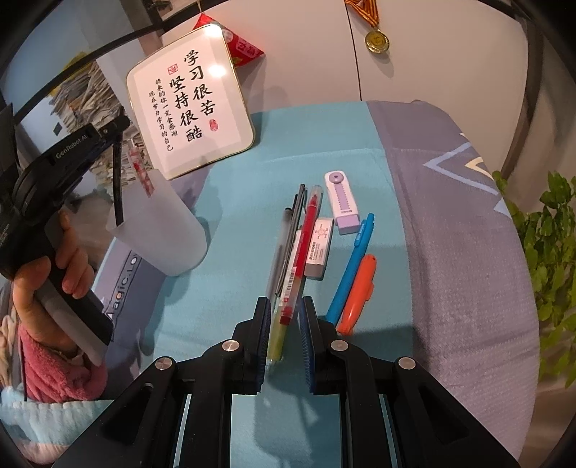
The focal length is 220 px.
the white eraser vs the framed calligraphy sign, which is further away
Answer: the framed calligraphy sign
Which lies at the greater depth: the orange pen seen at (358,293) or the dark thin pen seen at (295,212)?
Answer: the dark thin pen
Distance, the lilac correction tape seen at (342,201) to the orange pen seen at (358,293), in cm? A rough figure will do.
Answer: 9 cm
